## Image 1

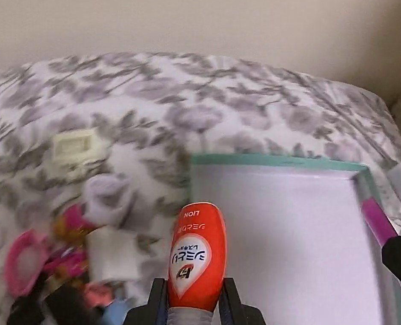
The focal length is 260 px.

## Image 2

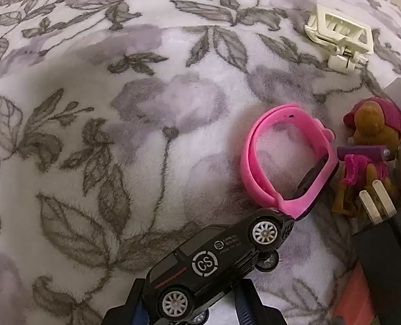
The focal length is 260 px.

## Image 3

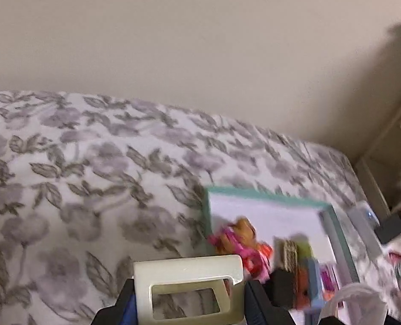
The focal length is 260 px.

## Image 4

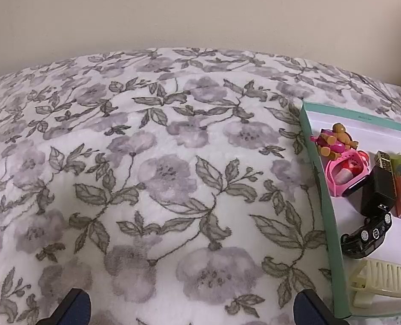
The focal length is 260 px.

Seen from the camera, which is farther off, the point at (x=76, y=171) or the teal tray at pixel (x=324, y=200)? the point at (x=76, y=171)
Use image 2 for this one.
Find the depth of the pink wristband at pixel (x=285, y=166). approximately 141 millimetres
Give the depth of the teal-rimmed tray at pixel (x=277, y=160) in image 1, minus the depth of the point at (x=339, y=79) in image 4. -209 millimetres
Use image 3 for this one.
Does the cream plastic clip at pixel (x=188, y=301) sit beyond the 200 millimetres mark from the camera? yes
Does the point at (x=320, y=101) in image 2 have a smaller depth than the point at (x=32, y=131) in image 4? yes
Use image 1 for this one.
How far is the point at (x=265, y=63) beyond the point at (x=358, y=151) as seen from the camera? approximately 99 millimetres
